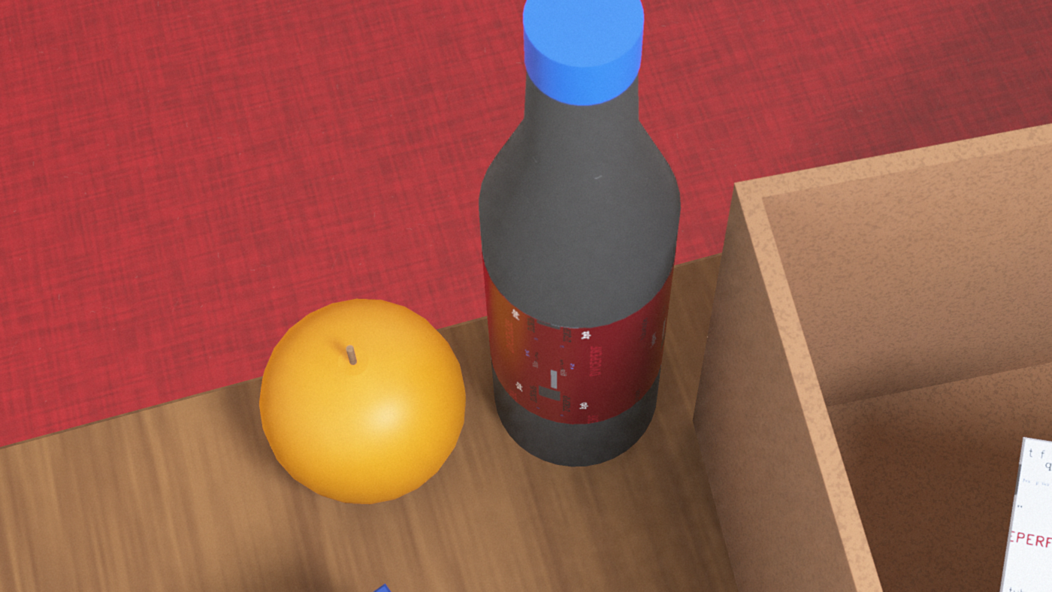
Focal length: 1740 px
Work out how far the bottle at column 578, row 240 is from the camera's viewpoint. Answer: About 48.8 cm from the camera.
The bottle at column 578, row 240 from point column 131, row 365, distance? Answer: Approximately 117.1 cm.
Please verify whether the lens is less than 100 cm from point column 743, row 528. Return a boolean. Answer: True
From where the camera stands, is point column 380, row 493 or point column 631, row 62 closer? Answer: Point column 631, row 62, I think.
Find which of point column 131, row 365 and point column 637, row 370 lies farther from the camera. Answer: The more distant is point column 131, row 365.
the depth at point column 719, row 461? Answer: Maybe 59.1 cm.
